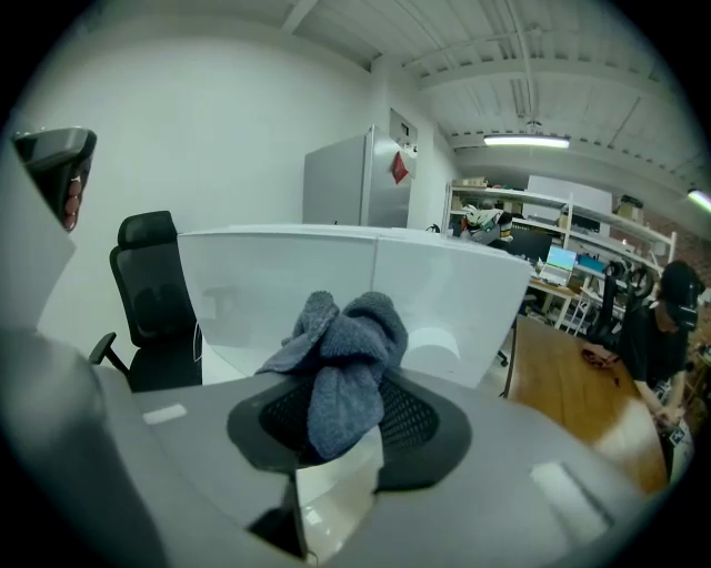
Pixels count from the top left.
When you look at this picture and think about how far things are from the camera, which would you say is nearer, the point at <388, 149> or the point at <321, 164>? the point at <388, 149>
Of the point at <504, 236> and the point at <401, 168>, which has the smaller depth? the point at <401, 168>
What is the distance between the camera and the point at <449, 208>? approximately 2615 millimeters
